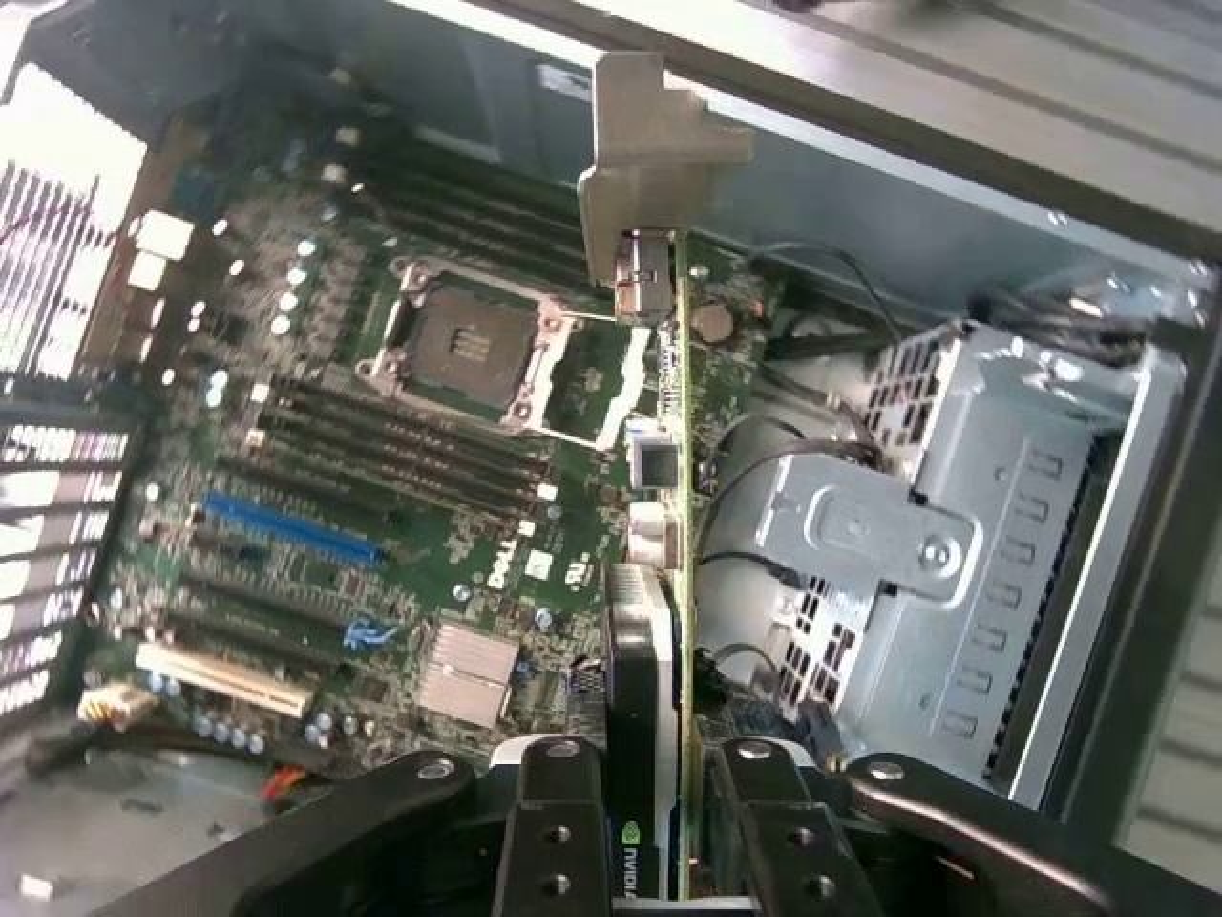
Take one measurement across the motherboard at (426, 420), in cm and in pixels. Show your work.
Real size: about 31.3 cm
Edge pixels: (343, 764), (489, 164)
Size in the image = sqrt((489 - 343)^2 + (764 - 164)^2) = 618 px
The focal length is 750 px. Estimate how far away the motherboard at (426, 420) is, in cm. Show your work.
Distance from the camera = focal length * real size / size in the image = 750 * 31.3 / 618 = 38.0 cm
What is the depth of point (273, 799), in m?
0.336
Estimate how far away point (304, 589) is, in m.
0.383
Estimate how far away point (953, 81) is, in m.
0.416
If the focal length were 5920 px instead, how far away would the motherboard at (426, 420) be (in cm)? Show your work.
Distance from the camera = focal length * real size / size in the image = 5920 * 31.3 / 618 = 299.8 cm
